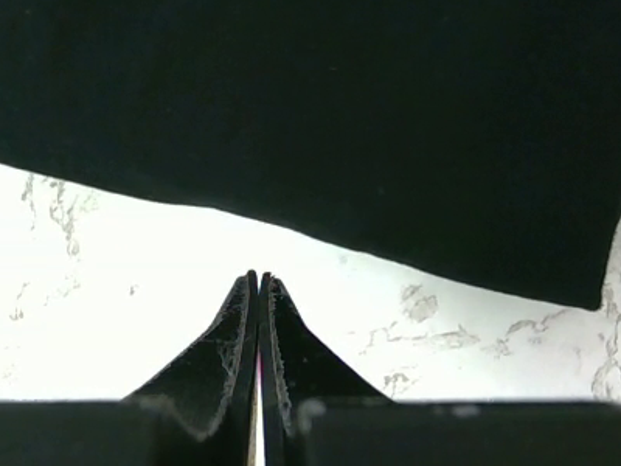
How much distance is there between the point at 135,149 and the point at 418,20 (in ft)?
0.315

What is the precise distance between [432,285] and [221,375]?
138 millimetres

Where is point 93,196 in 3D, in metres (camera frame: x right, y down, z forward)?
(-0.091, -0.015, 0.247)

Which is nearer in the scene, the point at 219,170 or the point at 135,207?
the point at 219,170

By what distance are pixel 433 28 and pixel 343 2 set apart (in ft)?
0.087

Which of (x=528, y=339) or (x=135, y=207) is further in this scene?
(x=135, y=207)

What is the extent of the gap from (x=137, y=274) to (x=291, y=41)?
0.399ft

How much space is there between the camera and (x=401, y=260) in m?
0.190

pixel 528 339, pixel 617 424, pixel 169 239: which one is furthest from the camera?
pixel 169 239

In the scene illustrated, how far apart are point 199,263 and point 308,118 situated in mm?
86

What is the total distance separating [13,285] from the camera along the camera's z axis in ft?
0.881

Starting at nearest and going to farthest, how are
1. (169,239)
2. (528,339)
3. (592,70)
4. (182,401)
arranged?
(182,401) → (592,70) → (528,339) → (169,239)

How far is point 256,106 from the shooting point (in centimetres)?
18.3

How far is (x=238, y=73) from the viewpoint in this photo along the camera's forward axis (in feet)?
0.595

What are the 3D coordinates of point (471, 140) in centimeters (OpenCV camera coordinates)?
(4.4, -2.6, 17.0)

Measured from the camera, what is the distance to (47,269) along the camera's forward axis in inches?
10.29

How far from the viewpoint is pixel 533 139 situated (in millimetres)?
167

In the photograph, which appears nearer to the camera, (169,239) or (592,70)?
(592,70)

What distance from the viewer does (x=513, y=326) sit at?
0.210 meters

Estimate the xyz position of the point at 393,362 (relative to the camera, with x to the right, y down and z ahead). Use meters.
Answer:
(0.030, 0.047, 0.224)

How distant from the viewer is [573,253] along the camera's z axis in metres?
0.174

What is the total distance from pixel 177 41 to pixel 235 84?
23 mm

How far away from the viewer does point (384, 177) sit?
0.588 ft
